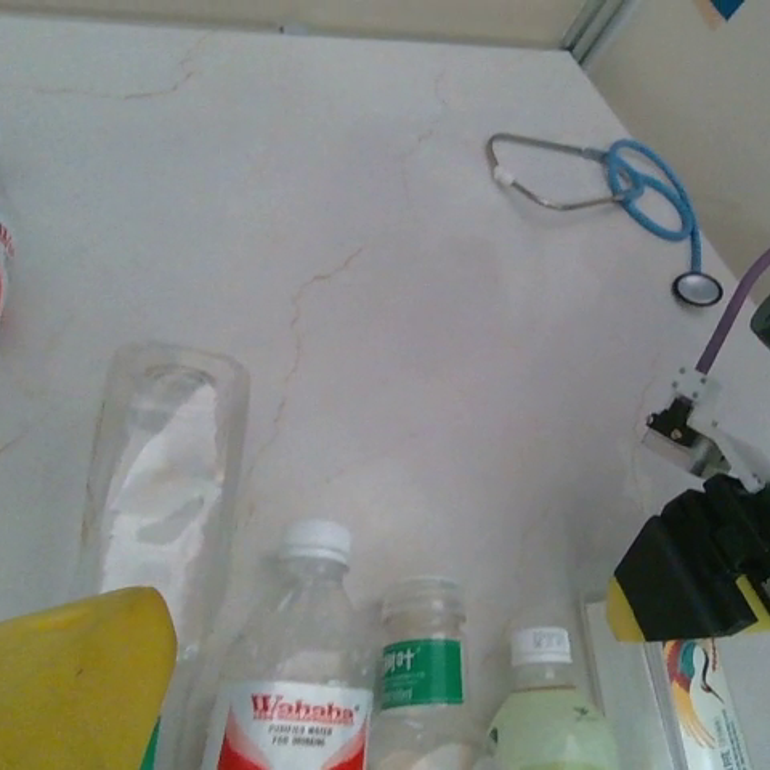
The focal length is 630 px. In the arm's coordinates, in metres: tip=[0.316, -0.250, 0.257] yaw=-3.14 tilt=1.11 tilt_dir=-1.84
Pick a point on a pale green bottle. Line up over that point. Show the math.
Pale green bottle: at (547, 729)
Going straight down, the gripper lands at: (251, 730)
Error right in the picture ≈ 0.130 m
Error up in the picture ≈ 0.007 m
Picture right, in the arm's axes = (cos(yaw), sin(yaw)) = (cos(-3.14), sin(-3.14)) = (-1.000, -0.002)
Picture up, in the arm's axes = (-sin(yaw), cos(yaw)) = (0.002, -1.000)
Move = error right × picture right + error up × picture up = 0.130 × (-1.000, -0.002) + 0.007 × (0.002, -1.000) = (-0.130, -0.007) m
New position = tip + move = (0.316, -0.250) + (-0.130, -0.007) = (0.186, -0.257) m
Length of the move = √((-0.130)² + (-0.007)²) = 0.130 m
Already lined up (within 0.02 m)? 0.130 ≥ 0.02, so no
